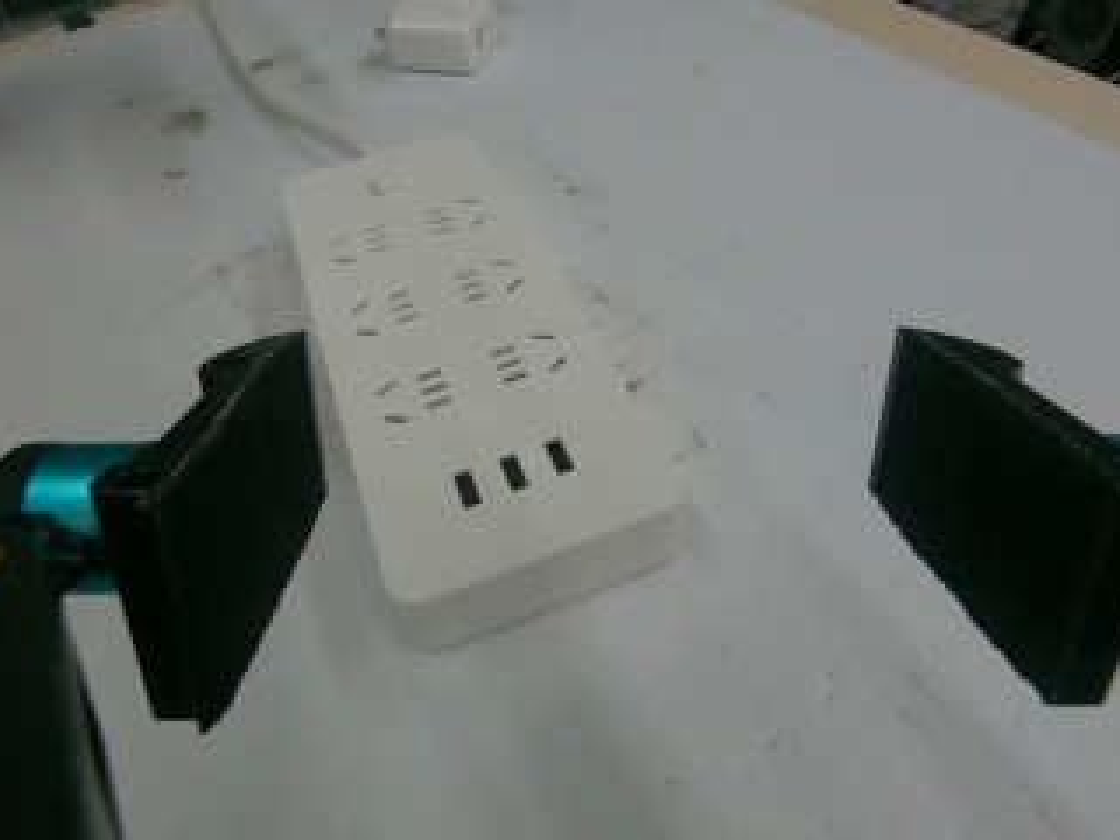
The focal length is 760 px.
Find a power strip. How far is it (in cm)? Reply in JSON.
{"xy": [516, 470], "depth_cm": 21.7}
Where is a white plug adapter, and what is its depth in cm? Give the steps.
Location: (449, 43)
Edge pixels: (386, 36), (491, 36)
Apparent span = 491 - 386 = 105 px
True span ≈ 5.9 cm
Distance = focal length * true span / apparent span = 760 * 5.9 / 105 = 42.7 cm
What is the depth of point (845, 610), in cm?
21.3
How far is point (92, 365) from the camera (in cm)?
30.5
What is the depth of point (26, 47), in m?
0.508
